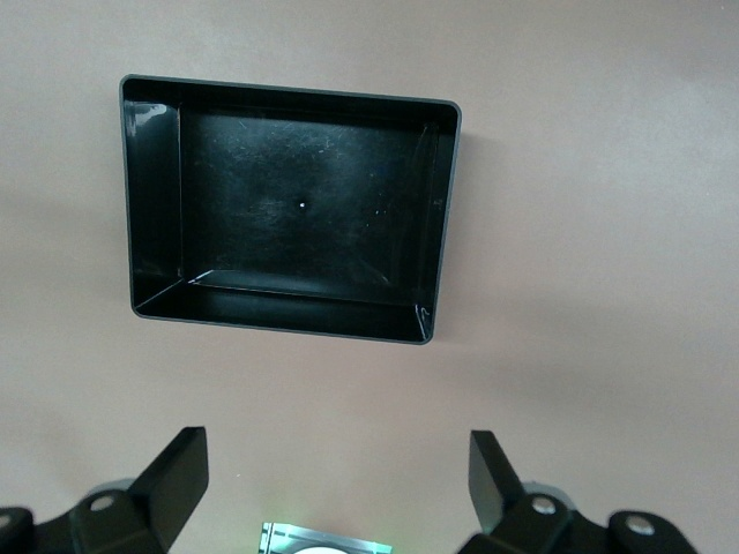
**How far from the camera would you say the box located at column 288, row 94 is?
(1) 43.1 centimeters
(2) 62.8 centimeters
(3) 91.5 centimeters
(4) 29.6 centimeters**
1

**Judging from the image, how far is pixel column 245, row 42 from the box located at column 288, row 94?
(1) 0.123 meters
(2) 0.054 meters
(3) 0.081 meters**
1

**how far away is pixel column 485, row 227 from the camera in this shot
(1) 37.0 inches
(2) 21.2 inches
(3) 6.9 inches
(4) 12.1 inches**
2

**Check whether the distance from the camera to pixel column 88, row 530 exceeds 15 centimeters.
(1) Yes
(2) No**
2

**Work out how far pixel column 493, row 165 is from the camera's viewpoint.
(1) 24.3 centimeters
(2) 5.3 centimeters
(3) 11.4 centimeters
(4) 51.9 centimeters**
4

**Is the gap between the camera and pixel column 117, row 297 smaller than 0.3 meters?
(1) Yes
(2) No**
2

